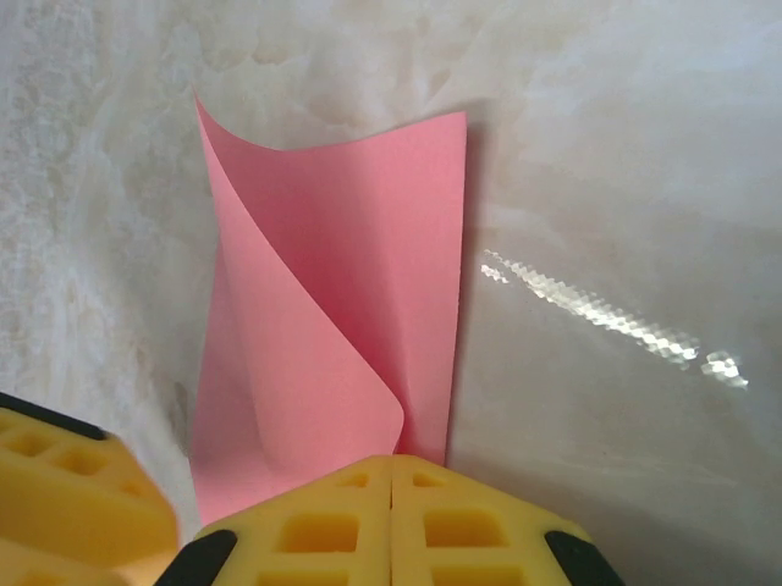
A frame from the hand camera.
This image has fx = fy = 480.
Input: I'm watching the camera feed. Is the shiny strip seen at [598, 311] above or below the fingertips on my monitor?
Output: above
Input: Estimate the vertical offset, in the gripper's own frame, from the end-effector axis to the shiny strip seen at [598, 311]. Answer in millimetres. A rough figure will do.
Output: 37 up
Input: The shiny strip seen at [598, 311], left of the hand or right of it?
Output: right
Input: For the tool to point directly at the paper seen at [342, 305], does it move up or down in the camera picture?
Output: up
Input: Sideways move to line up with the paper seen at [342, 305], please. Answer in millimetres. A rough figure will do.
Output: 11 to the left
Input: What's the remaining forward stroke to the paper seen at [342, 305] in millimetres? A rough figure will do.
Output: 27
